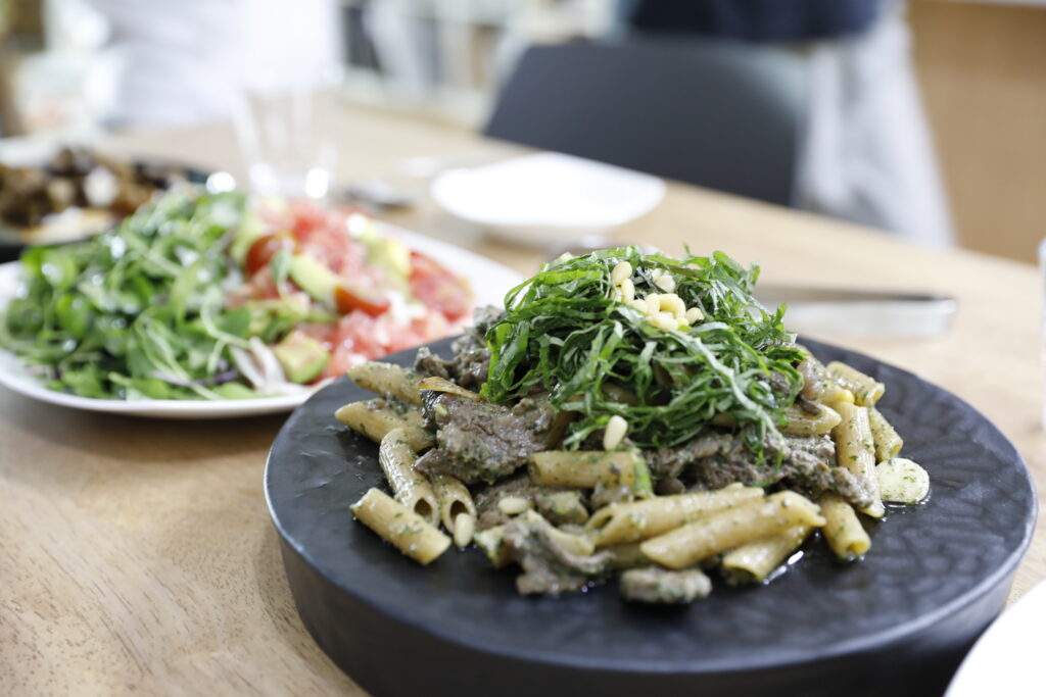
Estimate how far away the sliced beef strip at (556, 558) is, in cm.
40.8
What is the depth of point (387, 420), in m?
0.509
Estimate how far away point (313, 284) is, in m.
0.686
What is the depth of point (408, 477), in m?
0.468
